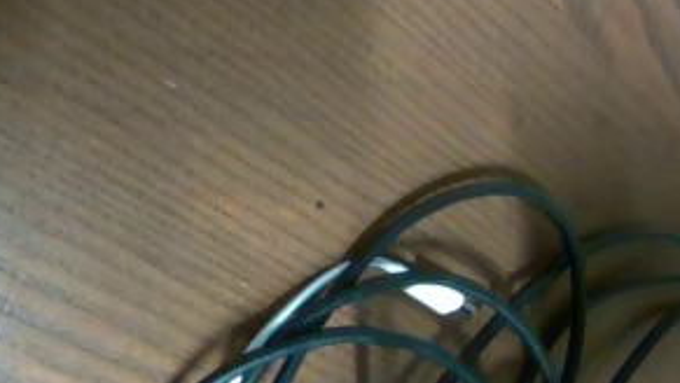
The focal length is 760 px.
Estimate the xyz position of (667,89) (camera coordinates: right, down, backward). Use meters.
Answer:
(0.113, -0.036, -0.288)

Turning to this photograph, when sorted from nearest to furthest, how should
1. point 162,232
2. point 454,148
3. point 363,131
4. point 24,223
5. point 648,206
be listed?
point 24,223 → point 162,232 → point 363,131 → point 454,148 → point 648,206

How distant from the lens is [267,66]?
19.3cm

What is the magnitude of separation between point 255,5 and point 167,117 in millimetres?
36

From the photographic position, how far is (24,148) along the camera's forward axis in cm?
16.2

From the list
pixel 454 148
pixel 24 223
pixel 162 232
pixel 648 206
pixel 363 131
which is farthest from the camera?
pixel 648 206

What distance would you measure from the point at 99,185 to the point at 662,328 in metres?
0.24

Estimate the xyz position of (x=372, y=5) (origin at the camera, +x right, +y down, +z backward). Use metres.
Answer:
(0.008, -0.049, -0.207)

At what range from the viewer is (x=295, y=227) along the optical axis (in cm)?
21.0

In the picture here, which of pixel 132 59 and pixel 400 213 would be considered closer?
pixel 132 59

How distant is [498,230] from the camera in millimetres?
256

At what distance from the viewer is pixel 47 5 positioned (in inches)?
6.22

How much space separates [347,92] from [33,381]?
0.363ft

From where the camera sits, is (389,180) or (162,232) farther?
(389,180)

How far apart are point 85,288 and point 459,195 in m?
0.12

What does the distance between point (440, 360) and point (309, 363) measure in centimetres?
4.5

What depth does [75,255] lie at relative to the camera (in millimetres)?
175

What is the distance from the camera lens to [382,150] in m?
0.22

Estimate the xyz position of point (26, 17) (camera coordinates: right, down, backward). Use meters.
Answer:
(-0.068, -0.038, -0.156)

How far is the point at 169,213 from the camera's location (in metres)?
0.19

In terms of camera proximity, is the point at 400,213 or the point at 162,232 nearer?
the point at 162,232

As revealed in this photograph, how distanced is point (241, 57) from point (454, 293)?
10.5cm

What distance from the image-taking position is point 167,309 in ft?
0.63
